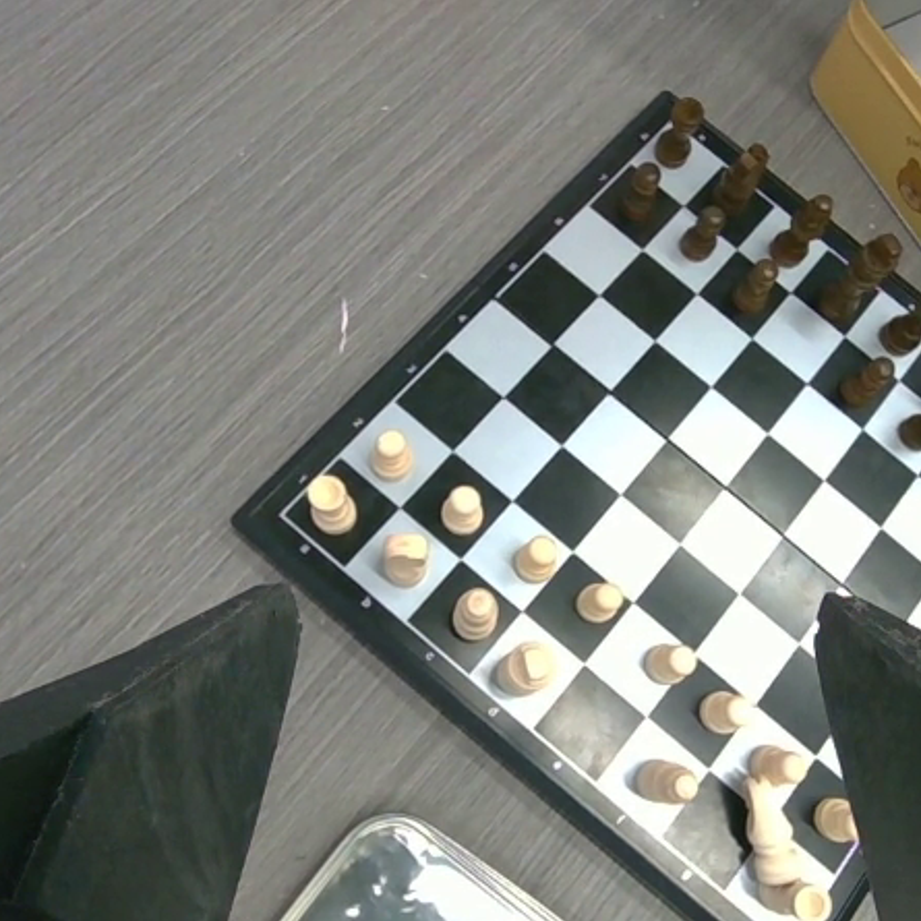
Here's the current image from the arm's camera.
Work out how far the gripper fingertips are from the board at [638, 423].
23.8 centimeters
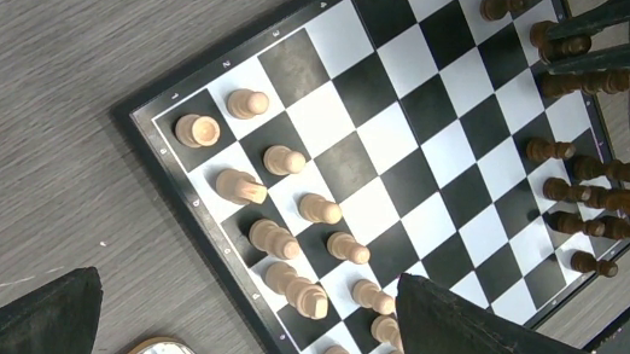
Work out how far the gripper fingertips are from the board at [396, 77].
20.0 centimeters
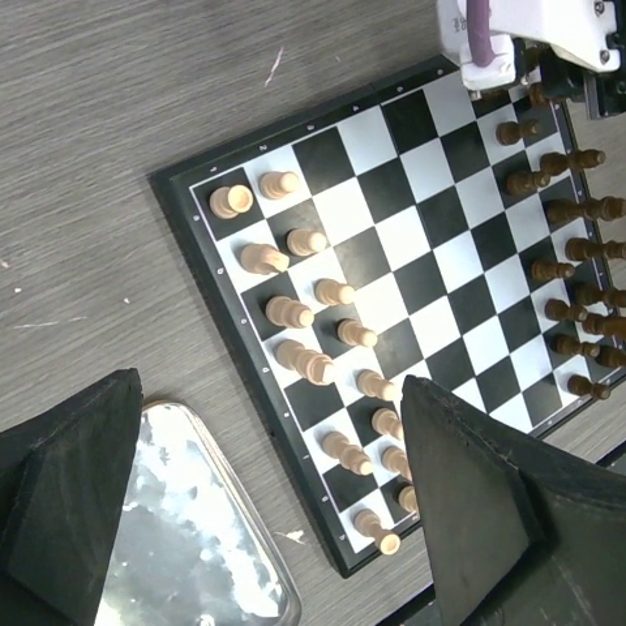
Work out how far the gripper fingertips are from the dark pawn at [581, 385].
34.7 centimeters
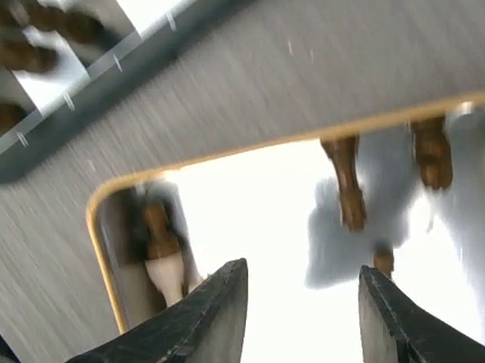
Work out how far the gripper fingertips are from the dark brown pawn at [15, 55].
15.9 centimeters
